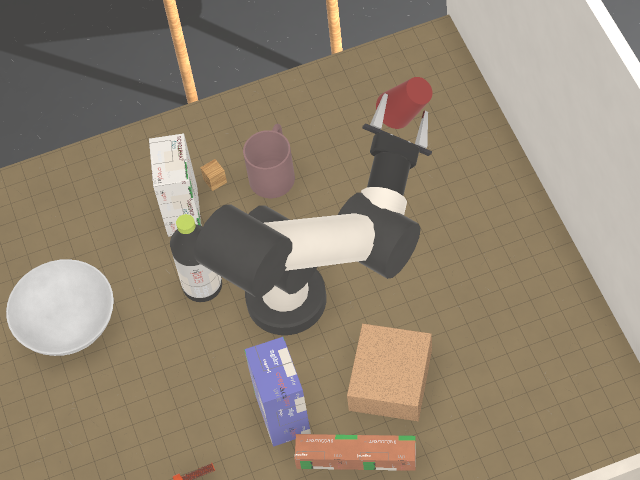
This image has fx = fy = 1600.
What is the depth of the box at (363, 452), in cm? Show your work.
Physical size: about 19.1 cm
Endpoints: (295, 451), (415, 453)
Size in pixels = sqrt((415 - 295)^2 + (453 - 451)^2) = 120 px
Depth = focal length * physical size / size in pixels = 1600 * 19.1 / 120 = 254.7 cm
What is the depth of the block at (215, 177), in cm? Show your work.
Physical size: about 4.9 cm
Endpoints: (207, 163), (220, 186)
Size in pixels = sqrt((220 - 207)^2 + (186 - 163)^2) = 26 px
Depth = focal length * physical size / size in pixels = 1600 * 4.9 / 26 = 301.5 cm
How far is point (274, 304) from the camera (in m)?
2.67
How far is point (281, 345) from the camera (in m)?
2.51
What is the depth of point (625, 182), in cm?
238.4
